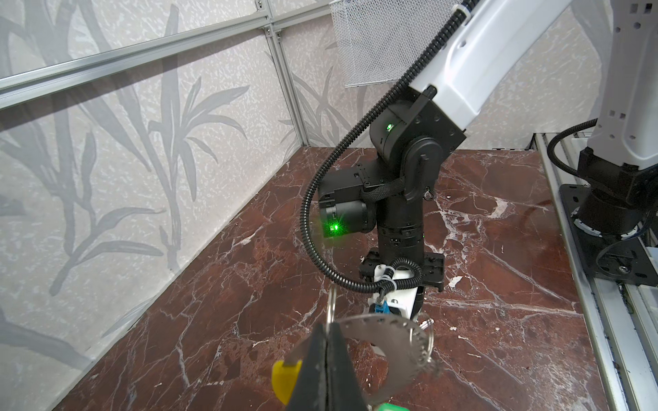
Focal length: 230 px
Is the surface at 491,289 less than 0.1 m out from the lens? no
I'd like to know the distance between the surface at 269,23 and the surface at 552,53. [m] about 0.727 m
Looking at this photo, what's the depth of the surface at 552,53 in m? about 0.505 m
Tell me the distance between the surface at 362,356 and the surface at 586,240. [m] about 0.391 m
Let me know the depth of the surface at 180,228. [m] about 0.567 m
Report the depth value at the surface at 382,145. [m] about 0.236 m
